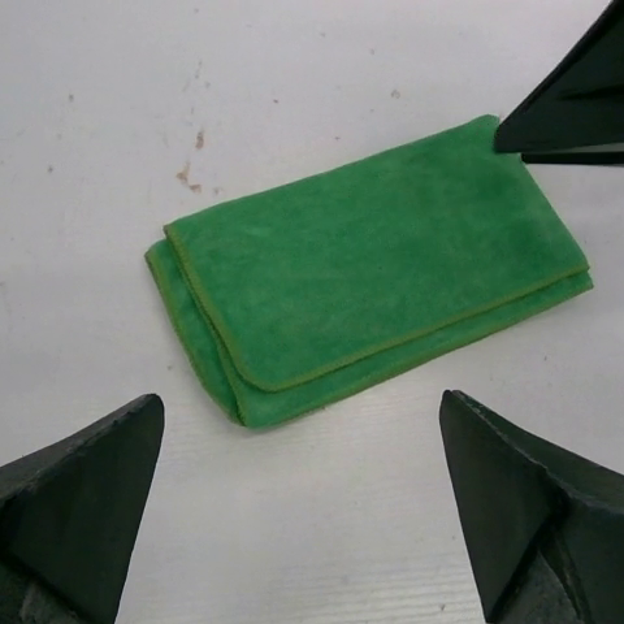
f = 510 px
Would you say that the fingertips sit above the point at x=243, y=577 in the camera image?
yes
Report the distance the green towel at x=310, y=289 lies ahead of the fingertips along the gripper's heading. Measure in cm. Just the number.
15.9
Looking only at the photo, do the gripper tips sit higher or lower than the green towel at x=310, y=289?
lower
